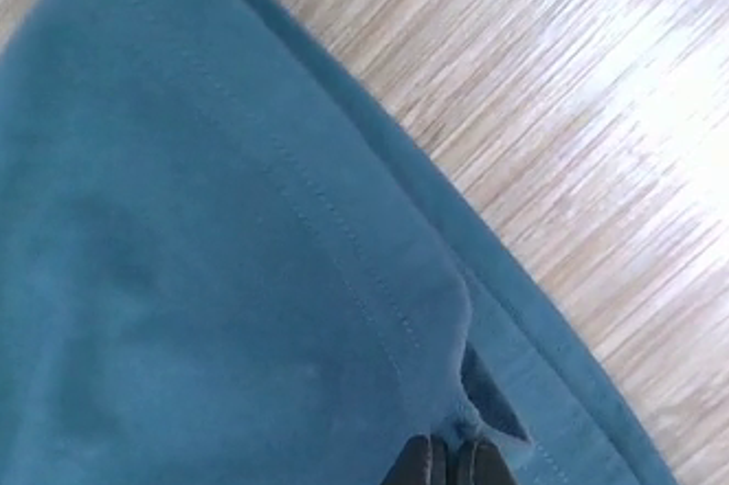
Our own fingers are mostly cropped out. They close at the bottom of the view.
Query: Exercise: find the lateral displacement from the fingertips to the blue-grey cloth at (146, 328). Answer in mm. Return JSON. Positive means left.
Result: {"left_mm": 68}
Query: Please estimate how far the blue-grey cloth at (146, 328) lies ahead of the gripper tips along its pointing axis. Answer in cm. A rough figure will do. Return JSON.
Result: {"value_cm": 4}
